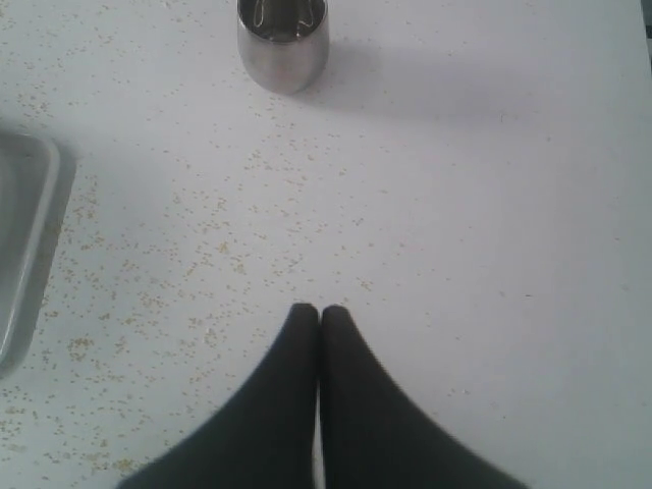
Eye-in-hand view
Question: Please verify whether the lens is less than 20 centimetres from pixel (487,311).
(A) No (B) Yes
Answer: (A)

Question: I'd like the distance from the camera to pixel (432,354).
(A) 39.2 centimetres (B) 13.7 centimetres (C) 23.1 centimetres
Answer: (A)

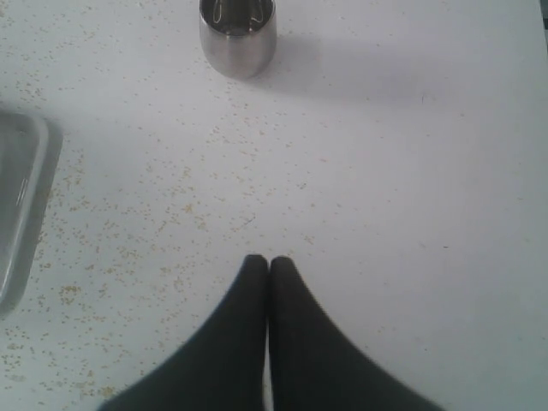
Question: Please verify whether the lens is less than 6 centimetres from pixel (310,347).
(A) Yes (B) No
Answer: (B)

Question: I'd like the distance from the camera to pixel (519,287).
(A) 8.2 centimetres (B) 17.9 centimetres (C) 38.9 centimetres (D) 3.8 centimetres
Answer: (C)

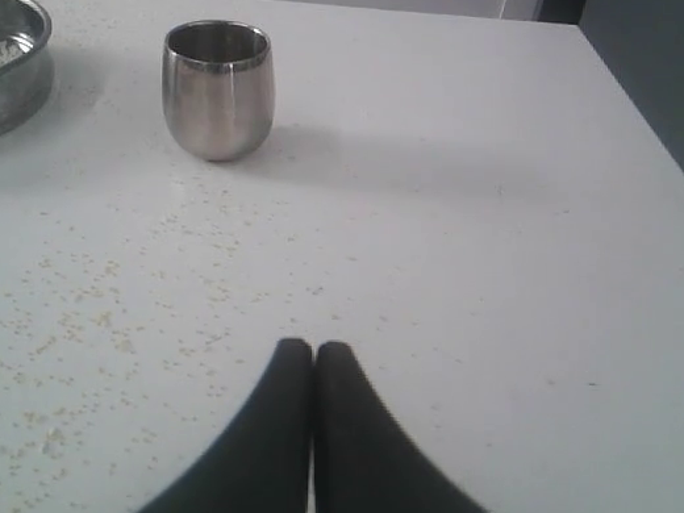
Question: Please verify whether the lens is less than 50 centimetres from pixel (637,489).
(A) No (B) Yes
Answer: (B)

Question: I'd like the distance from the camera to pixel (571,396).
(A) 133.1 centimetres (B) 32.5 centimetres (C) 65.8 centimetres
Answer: (B)

